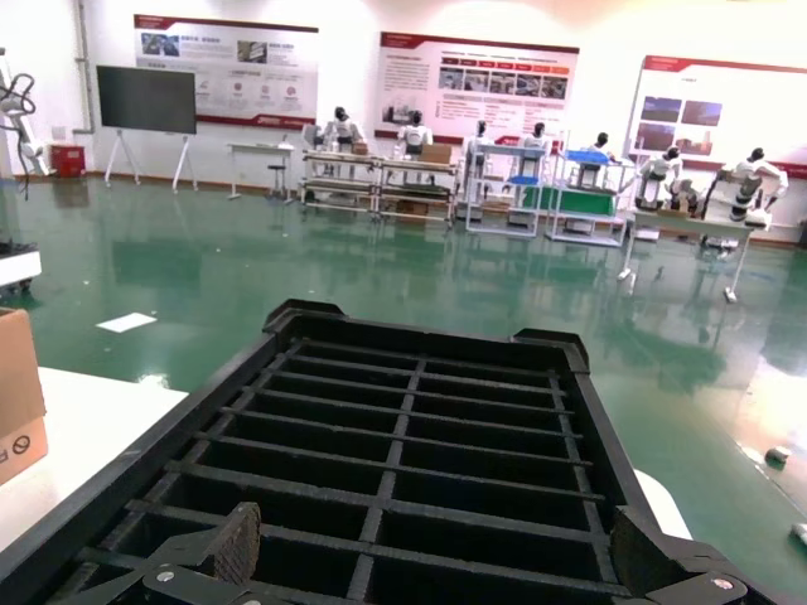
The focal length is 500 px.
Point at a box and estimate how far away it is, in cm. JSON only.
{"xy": [23, 441], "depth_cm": 49.0}
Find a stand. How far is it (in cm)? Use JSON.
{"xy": [119, 139], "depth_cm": 624.3}
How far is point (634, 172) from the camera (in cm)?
547.7
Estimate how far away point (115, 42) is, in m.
6.044
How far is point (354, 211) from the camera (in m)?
6.050
